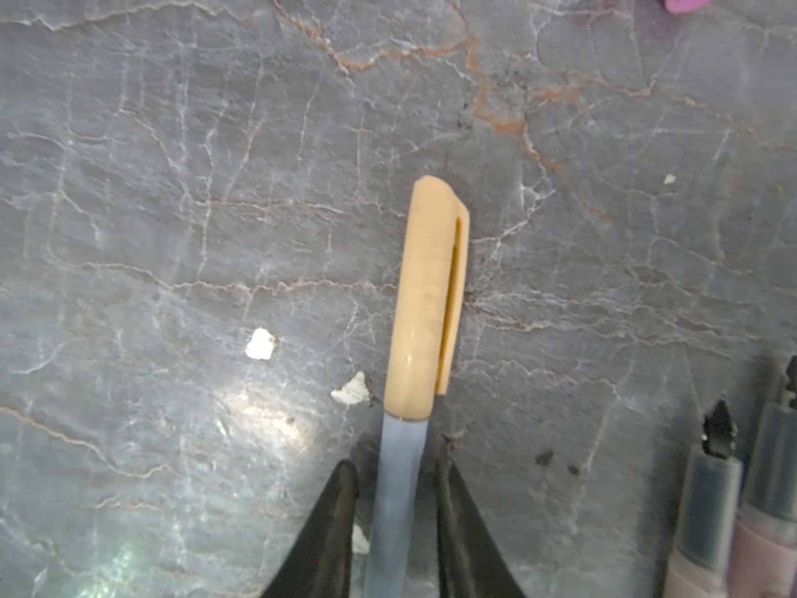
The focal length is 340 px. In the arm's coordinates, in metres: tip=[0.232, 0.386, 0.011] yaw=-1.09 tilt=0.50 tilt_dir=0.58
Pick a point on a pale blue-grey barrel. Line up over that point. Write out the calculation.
Pale blue-grey barrel: at (395, 493)
Going straight down, the gripper lands at: (391, 483)
Offset right in the picture ≈ 0.002 m
Offset up in the picture ≈ 0.002 m
Picture right, in the arm's axes = (cos(yaw), sin(yaw)) = (cos(-1.09), sin(-1.09)) = (0.462, -0.887)
Picture up, in the arm's axes = (-sin(yaw), cos(yaw)) = (0.887, 0.462)
Move = offset right × picture right + offset up × picture up = 0.002 × (0.462, -0.887) + 0.002 × (0.887, 0.462) = (0.003, -0.001) m
Goal = tip + move = (0.232, 0.386) + (0.003, -0.001) = (0.235, 0.385) m
Length of the move = √(0.003² + (-0.001)²) = 0.003 m
Lined up before the move (within 0.02 m)? 0.003 < 0.02, so yes
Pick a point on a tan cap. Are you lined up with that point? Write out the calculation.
Tan cap: at (425, 294)
Going straight down, the gripper lands at: (391, 483)
Offset right in the picture ≈ 0.009 m
Offset up in the picture ≈ 0.049 m
Picture right, in the arm's axes = (cos(yaw), sin(yaw)) = (cos(-1.09), sin(-1.09)) = (0.462, -0.887)
Picture up, in the arm's axes = (-sin(yaw), cos(yaw)) = (0.887, 0.462)
Move = offset right × picture right + offset up × picture up = 0.009 × (0.462, -0.887) + 0.049 × (0.887, 0.462) = (0.048, 0.015) m
Goal = tip + move = (0.232, 0.386) + (0.048, 0.015) = (0.280, 0.401) m
Length of the move = √(0.048² + 0.015²) = 0.050 m
Lined up (within 0.02 m)? 0.050 ≥ 0.02, so no
